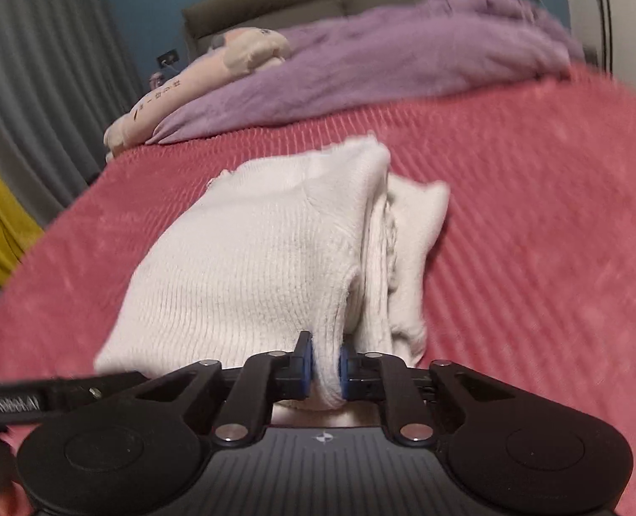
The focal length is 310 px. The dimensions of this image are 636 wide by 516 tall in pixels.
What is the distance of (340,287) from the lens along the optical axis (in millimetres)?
126

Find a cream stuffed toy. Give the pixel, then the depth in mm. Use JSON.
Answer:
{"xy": [202, 78], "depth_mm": 684}

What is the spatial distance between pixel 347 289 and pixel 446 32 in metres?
0.60

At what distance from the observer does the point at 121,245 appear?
0.37 meters

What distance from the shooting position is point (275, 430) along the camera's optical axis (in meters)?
0.06

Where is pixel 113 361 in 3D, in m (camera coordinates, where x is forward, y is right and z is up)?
(0.144, -0.117, -0.057)

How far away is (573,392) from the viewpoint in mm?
113

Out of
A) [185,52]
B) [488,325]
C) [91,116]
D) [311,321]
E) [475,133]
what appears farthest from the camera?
[185,52]

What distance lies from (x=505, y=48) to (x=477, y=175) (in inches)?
16.98

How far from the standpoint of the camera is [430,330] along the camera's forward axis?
0.17m

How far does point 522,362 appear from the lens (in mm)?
139

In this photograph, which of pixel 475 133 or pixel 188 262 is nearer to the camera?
pixel 188 262

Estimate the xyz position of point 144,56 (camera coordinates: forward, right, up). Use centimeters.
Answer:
(159.0, -119.9, 140.1)

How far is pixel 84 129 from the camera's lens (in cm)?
127.6

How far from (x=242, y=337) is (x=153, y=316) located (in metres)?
0.06

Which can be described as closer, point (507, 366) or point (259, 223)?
point (507, 366)

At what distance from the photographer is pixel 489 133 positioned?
337 millimetres

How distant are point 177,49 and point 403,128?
1971 mm
